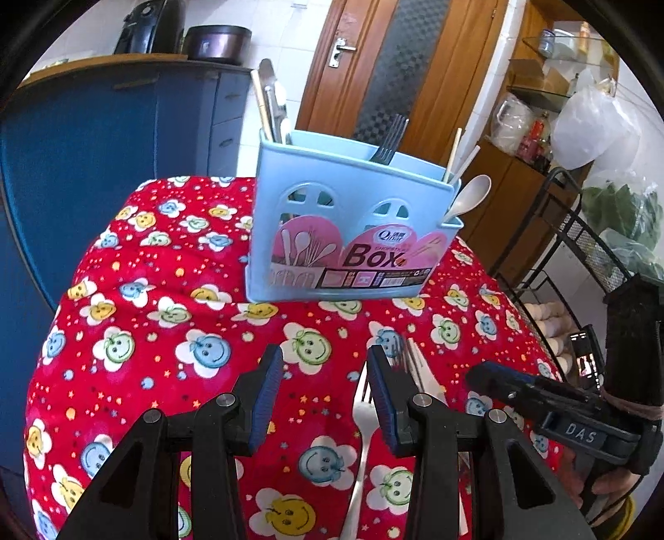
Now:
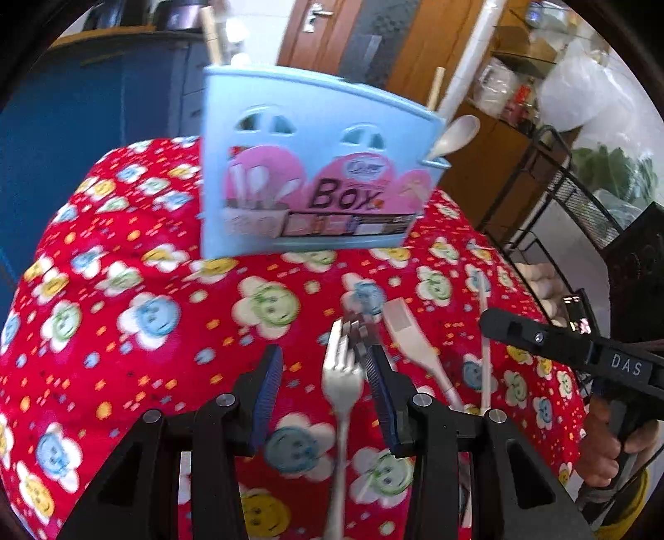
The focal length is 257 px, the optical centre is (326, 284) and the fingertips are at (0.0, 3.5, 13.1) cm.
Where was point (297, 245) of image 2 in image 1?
[330, 295]
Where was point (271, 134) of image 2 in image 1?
[314, 205]
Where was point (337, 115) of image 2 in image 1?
[370, 192]
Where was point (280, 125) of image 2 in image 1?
[322, 198]
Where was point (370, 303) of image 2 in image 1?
[390, 347]
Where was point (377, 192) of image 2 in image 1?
[401, 253]
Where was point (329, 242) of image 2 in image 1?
[358, 293]
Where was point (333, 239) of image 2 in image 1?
[361, 290]
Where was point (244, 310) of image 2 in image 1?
[286, 351]
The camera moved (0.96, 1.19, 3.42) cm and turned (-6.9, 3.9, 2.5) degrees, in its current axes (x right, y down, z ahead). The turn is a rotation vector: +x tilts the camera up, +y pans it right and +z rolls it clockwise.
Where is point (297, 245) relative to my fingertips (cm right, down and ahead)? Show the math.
In image 1: (330, 295)
Lens distortion: small
Corrected for the turn = (330, 295) rotated by (6.9, -3.9, -2.5) degrees = (312, 264)
Disparity in y = 264 - 245 = 19 px
Pixels from centre = 264 - 284 = -20 px
Depth = (focal length · move down - pixels from centre · move ahead) / disparity = (257 · 1.19 - (-20) · 3.42) / 19 = (305.83 - (-68.4)) / 19 = 374.23 / 19 = 19.7 cm
Right of the camera = (x - centre x) · depth / focal length = (297 - 326) · 19.7 / 257 = -2.2 cm
Down from the camera = (y - centre y) · depth / focal length = (245 - 284) · 19.7 / 257 = -3.0 cm
Offset = (right, down, depth) - fingertips = (-2.2, -3.0, 19.7) - (0.0, 3.5, 13.1) = (-2.2, -6.5, 6.6) cm
Between the fingers? no
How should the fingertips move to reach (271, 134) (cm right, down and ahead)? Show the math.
In image 1: (314, 205)
Lens distortion: too large to triangulate
Depth by eye ≈ 12.1 cm
Right of the camera ≈ -3.0 cm
Down from the camera ≈ -8.2 cm
Offset = (right, down, depth) - fingertips = (-3.0, -8.2, 12.1) - (0.0, 3.5, 13.1) = (-3.0, -11.7, -1.0) cm
Between the fingers? no
